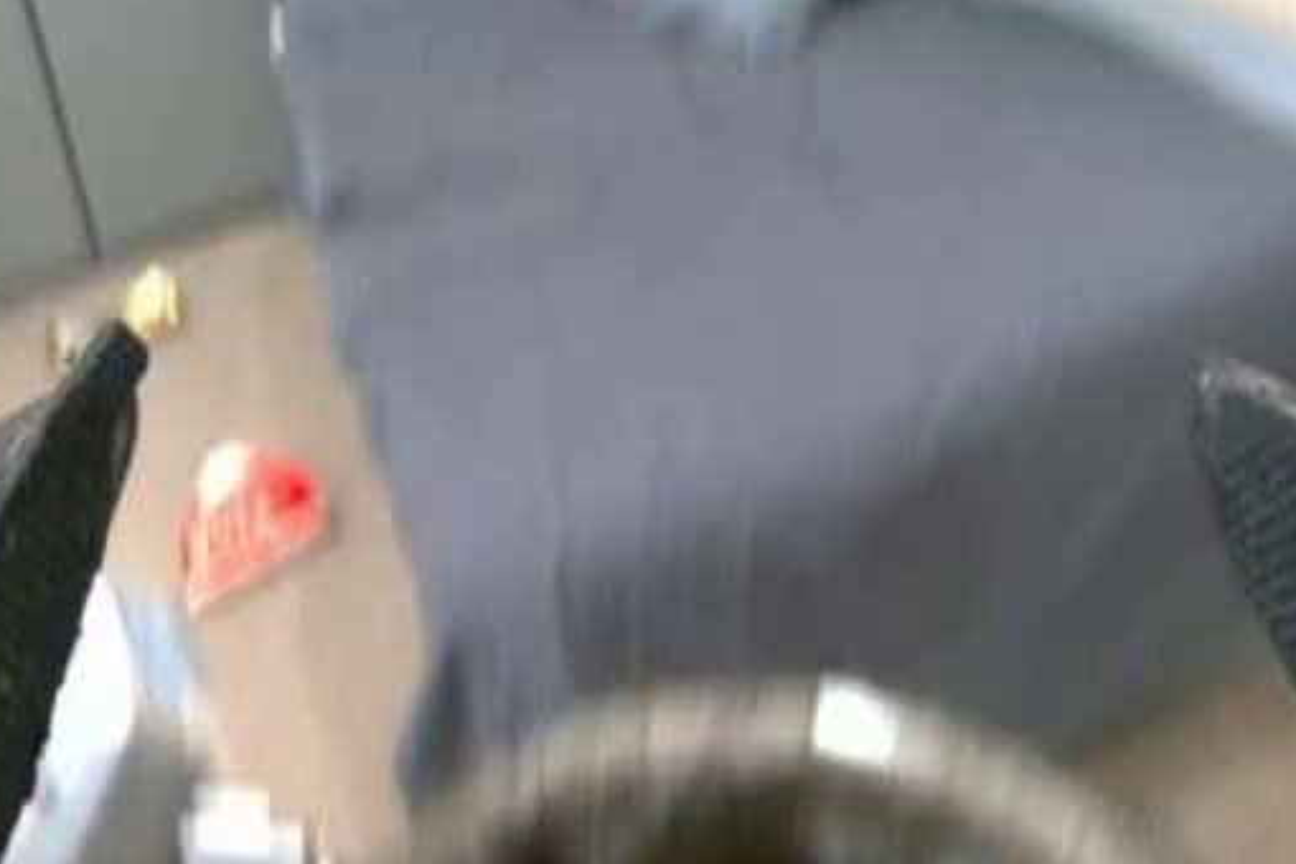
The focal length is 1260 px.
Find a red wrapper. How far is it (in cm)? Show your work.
Pixel: (250, 514)
Edge pixels: (177, 546), (318, 476)
Size in pixels = √((318 - 177)² + (546 - 476)²) = 157 px
Actual size ≈ 16.6 cm
Distance = focal length × actual size / size in pixels = 1260 × 16.6 / 157 = 133.2 cm
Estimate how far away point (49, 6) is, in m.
1.728
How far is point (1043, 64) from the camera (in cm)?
104.5
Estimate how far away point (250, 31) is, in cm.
183.4
